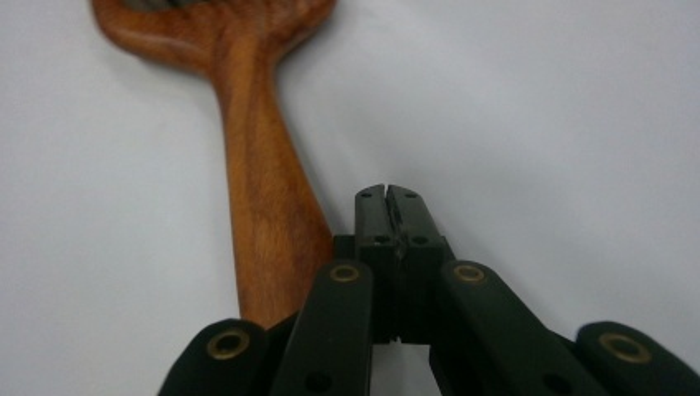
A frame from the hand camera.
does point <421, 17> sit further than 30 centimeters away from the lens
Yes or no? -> no
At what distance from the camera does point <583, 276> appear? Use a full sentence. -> From the viewpoint of this photo, point <583, 276> is 11.2 centimeters away.
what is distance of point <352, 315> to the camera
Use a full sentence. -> Point <352, 315> lies at roughly 5.9 centimeters from the camera.
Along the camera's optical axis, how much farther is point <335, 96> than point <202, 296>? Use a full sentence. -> The camera's distance to point <335, 96> is greater than its distance to point <202, 296> by 2.3 centimeters.
